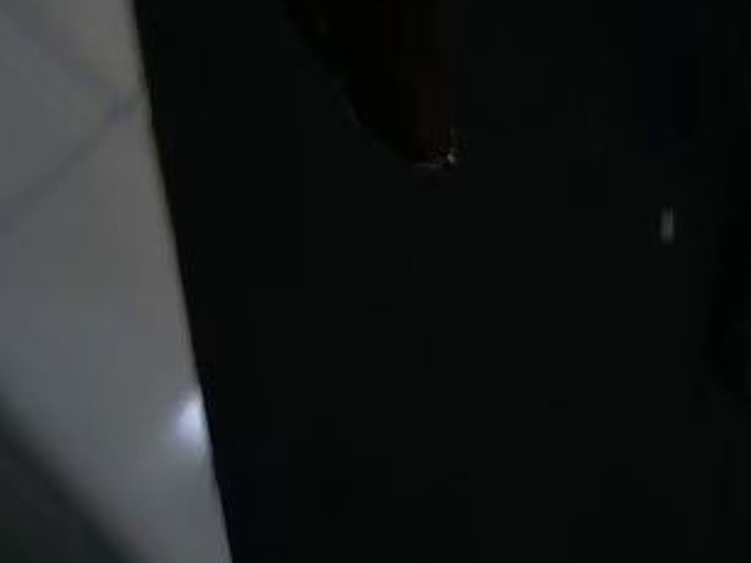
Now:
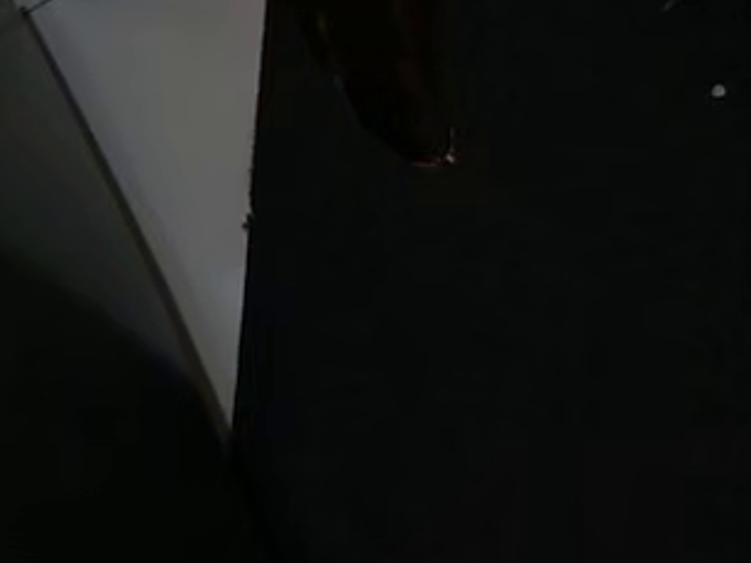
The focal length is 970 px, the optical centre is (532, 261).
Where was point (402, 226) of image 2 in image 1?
[406, 483]
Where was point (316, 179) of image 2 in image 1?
[304, 456]
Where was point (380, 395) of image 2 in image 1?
out of view
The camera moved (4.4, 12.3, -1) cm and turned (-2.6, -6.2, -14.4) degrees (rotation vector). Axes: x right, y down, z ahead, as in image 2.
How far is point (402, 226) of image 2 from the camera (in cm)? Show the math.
In image 1: (406, 483)
Lens distortion: small
With the camera's turn undone = (406, 483) rotated by (2.6, 6.2, 14.4) degrees = (467, 411)
Parallax in y = 411 - 226 = 185 px
Pixels from centre = 411 - 261 = 150 px
Depth = (focal length * move down - pixels from centre * move ahead) / parallax = (970 * 12.3 - 150 * (-1)) / 185 = (11931 - (-150)) / 185 = 12081 / 185 = 65.3 cm
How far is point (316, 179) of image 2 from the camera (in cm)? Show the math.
In image 1: (304, 456)
Lens distortion: small
With the camera's turn undone = (304, 456) rotated by (2.6, 6.2, 14.4) degrees = (378, 359)
Parallax in y = 359 - 179 = 180 px
Pixels from centre = 359 - 261 = 98 px
Depth = (focal length * move down - pixels from centre * move ahead) / parallax = (970 * 12.3 - 98 * (-1)) / 180 = (11931 - (-98)) / 180 = 12029 / 180 = 66.8 cm
